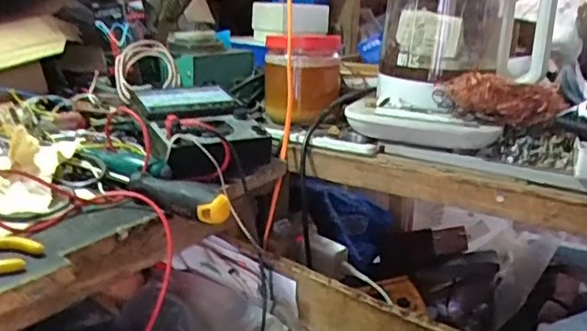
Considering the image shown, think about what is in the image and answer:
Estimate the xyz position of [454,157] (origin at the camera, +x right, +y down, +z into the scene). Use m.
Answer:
(0.160, -0.007, 0.558)

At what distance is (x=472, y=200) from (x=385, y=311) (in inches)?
5.31

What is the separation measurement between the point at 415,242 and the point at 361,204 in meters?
0.125

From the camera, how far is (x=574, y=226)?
494mm

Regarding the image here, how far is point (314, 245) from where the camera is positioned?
66.7cm

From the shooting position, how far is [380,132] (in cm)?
58.6

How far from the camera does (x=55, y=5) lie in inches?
29.10

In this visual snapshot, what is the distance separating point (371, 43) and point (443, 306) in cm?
44.2

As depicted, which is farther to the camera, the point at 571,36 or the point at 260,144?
the point at 571,36

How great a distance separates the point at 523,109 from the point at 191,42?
1.335ft

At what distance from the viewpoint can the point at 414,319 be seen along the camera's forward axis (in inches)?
18.96

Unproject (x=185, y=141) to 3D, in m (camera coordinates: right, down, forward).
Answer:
(-0.099, -0.022, 0.514)

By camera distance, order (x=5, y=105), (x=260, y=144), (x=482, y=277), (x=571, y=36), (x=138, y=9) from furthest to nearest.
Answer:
1. (x=571, y=36)
2. (x=482, y=277)
3. (x=138, y=9)
4. (x=5, y=105)
5. (x=260, y=144)

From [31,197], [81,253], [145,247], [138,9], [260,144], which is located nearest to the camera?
[81,253]

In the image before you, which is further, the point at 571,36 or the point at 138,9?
the point at 571,36

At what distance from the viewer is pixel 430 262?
1.015m

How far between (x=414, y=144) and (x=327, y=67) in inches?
6.15

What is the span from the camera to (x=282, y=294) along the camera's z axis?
546mm

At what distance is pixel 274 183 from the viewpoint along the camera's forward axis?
0.613 metres

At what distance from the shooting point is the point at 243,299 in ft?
1.725

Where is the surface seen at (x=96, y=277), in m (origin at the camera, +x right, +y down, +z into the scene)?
(-0.162, 0.092, 0.464)

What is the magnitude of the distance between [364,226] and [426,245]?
0.115 meters

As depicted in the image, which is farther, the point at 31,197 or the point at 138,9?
the point at 138,9
